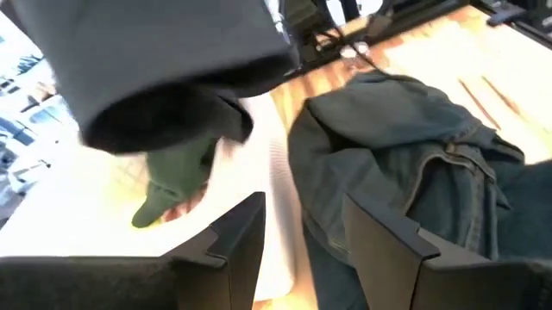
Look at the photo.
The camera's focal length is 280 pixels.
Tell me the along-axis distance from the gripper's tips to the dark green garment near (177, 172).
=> 22.5 cm.
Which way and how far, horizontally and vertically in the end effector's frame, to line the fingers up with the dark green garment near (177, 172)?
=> Left: 13.8 cm / down: 8.1 cm.
